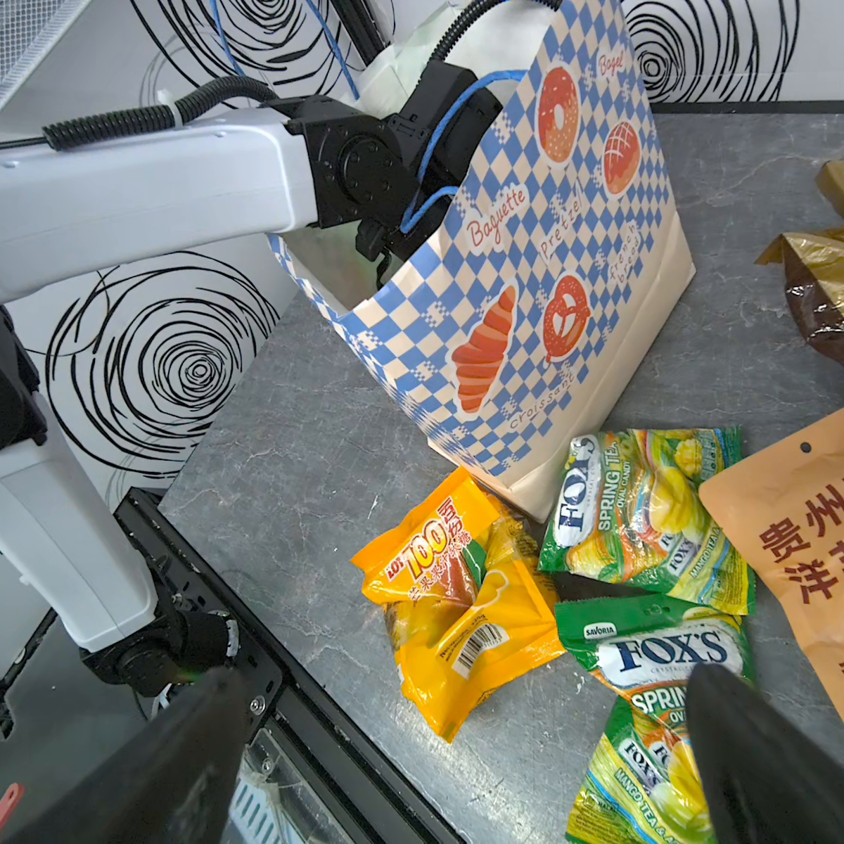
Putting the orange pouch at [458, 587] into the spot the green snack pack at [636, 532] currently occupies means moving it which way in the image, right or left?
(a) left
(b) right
b

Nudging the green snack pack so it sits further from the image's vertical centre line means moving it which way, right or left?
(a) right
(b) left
a

